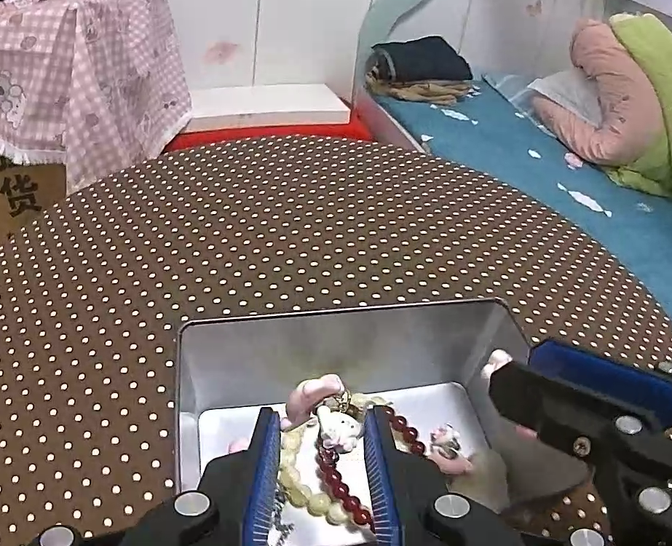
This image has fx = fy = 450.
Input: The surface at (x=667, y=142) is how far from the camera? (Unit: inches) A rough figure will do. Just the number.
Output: 43
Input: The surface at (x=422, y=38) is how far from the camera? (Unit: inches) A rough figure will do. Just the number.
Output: 58
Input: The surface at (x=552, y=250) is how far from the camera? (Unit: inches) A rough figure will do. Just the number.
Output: 14
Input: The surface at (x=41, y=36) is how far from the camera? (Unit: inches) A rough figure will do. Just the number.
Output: 24
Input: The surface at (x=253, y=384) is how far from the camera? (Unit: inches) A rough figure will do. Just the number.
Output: 8
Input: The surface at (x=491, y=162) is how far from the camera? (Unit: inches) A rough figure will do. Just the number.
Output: 46
